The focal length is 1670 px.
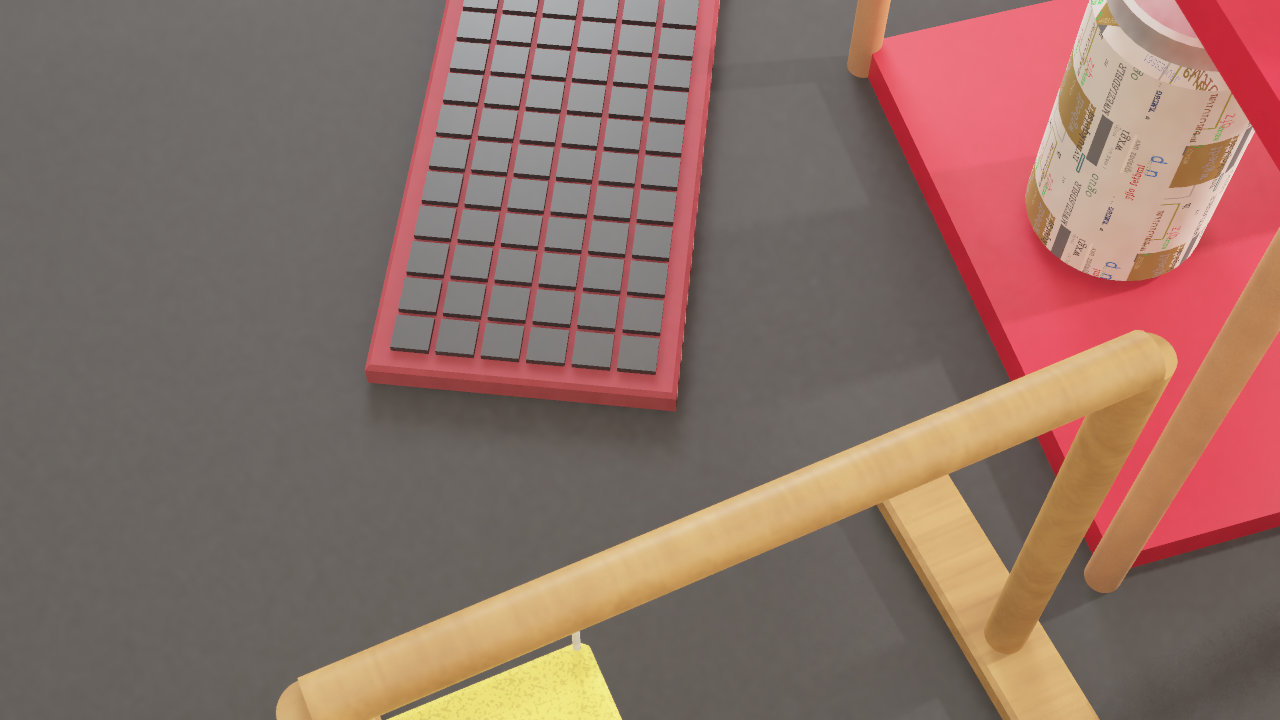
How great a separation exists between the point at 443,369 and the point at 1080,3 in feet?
1.160

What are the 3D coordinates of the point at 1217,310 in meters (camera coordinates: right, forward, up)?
(0.244, 0.705, 0.021)

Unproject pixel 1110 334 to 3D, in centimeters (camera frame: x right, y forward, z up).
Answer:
(19.7, 69.8, 1.1)

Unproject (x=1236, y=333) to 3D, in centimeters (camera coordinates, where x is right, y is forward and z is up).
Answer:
(17.8, 49.7, 0.8)

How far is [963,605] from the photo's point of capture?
0.641 meters

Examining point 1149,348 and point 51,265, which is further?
point 51,265

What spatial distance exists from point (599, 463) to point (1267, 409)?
0.896ft

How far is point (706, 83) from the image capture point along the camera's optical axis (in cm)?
77.1

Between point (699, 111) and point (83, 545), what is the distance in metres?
0.326

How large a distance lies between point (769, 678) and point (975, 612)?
0.272ft

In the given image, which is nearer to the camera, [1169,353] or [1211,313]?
[1169,353]

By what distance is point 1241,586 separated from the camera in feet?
2.159

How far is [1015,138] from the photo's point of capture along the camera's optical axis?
0.752 m

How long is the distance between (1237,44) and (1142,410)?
107 mm

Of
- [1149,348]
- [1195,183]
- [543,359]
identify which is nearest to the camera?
[1149,348]

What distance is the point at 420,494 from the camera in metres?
0.677

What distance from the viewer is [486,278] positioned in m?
0.711

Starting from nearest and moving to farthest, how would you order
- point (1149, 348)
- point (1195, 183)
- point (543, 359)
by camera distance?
point (1149, 348) → point (1195, 183) → point (543, 359)

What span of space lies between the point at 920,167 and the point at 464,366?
22.6 centimetres

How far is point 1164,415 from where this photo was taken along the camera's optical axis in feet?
2.226

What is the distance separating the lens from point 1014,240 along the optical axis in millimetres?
723

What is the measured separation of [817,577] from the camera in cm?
65.9

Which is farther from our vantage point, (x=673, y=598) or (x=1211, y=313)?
(x=1211, y=313)
